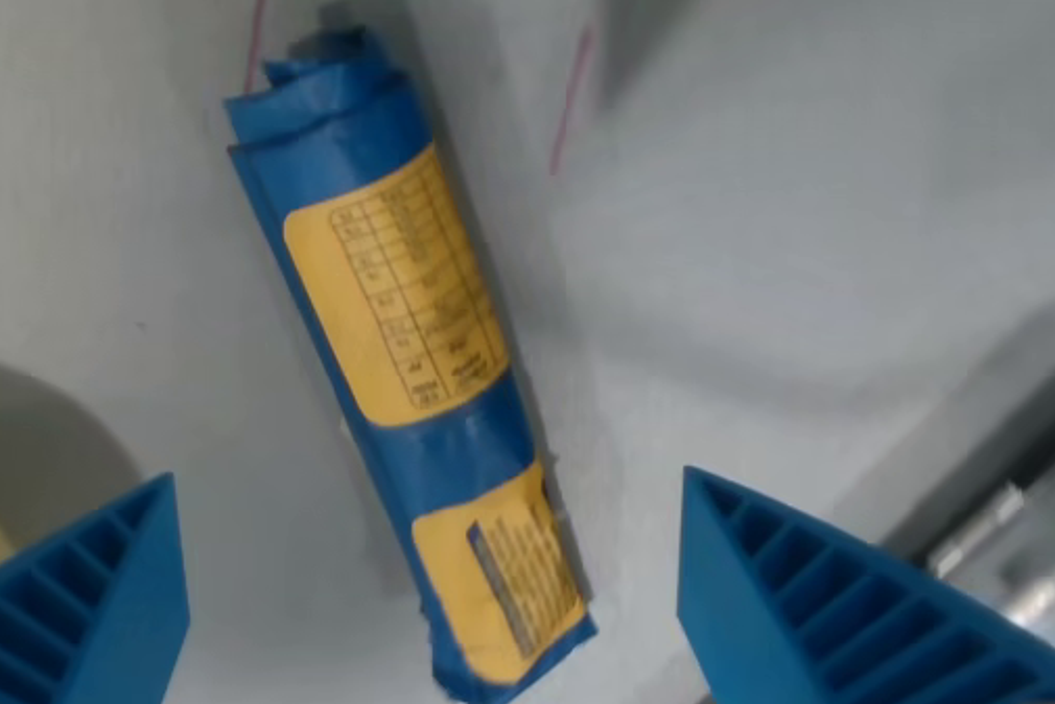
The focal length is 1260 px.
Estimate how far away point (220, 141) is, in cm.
26.3
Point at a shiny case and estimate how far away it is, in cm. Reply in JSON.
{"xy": [1039, 554], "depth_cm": 29.0}
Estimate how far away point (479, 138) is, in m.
0.264
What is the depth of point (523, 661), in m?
0.289
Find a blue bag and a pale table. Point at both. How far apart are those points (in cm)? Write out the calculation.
Blue bag: pixel (406, 372), depth ≈ 25.5 cm
Pale table: pixel (13, 207), depth ≈ 26.8 cm
Gap in the image plane ≈ 9.0 cm
Depth gap = 26.8 − 25.5 = 1.3 cm
Straight-line distance = √(gap in the image plane² + depth gap²) = √(9.0² + 1.3²) = 9.1 cm
